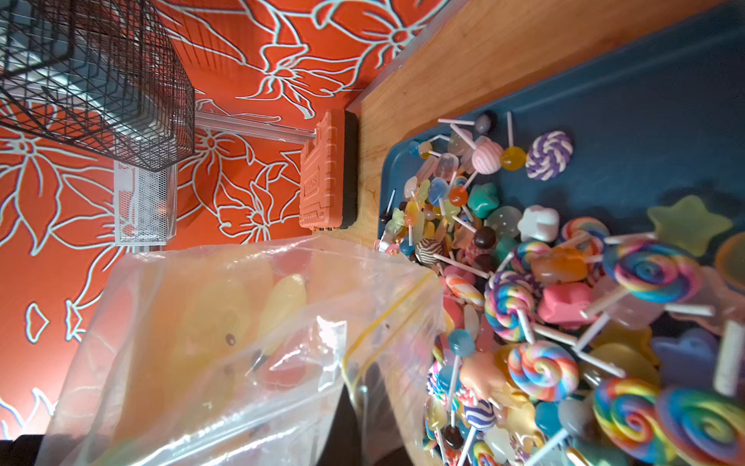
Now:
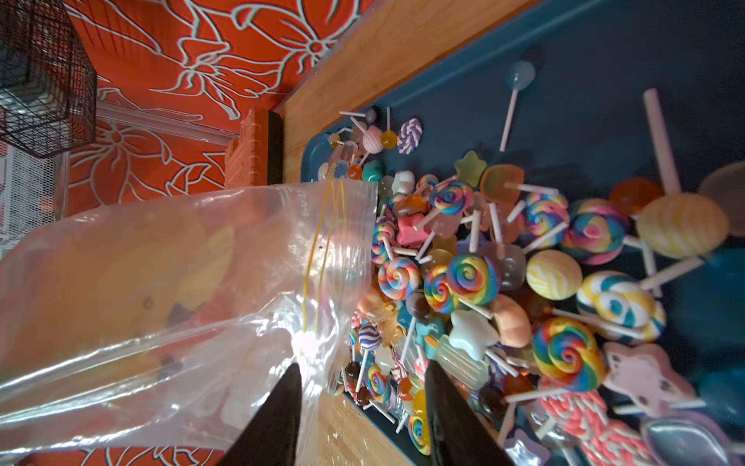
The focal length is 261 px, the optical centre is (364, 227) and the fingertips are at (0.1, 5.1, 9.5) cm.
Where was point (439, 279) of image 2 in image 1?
[631, 403]
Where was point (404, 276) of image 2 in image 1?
[554, 371]
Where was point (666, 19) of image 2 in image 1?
out of view
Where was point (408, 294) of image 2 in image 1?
[559, 397]
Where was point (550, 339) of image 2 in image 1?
out of view
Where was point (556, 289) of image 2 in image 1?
out of view
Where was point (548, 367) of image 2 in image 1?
out of view
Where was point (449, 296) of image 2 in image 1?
[654, 439]
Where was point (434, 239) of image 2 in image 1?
[607, 326]
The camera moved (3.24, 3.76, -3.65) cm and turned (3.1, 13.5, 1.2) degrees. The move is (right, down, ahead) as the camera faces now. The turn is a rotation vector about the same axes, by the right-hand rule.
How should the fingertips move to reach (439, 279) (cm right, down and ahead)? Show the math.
Same point in image 1: (631, 403)
Lens distortion: small
Without the rotation = (631, 403) rotated by (-3.1, -13.5, -1.2) degrees = (537, 386)
Shift in y = 386 - 279 = 107 px
Pixels from centre = 386 - 227 = 159 px
Depth = (focal length * move down - pixels from centre * move ahead) / shift = (261 * 3.76 - 159 * (-3.65)) / 107 = (981.36 - (-580.35)) / 107 = 1561.71 / 107 = 14.6 cm
Right of the camera: about 4.2 cm
Down from the camera: about 2.7 cm
From the fingertips = (right, down, depth) - fingertips = (4.2, 2.7, 14.6) - (0.1, 5.1, 9.5) = (4.1, -2.4, 5.1) cm
Between the fingers? no
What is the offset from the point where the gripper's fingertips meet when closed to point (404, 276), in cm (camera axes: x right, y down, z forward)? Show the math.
Same point in image 1: (554, 371)
Lens distortion: small
Without the rotation = (554, 371) rotated by (-3.1, -13.5, -1.2) degrees = (479, 367)
Shift in y = 367 - 276 = 91 px
Pixels from centre = 367 - 227 = 140 px
Depth = (focal length * move down - pixels from centre * move ahead) / shift = (261 * 3.76 - 140 * (-3.65)) / 91 = (981.36 - (-511)) / 91 = 1492.36 / 91 = 16.4 cm
Right of the camera: about 2.5 cm
Down from the camera: about 2.9 cm
From the fingertips = (right, down, depth) - fingertips = (2.5, 2.9, 16.4) - (0.1, 5.1, 9.5) = (2.4, -2.2, 6.9) cm
Between the fingers? no
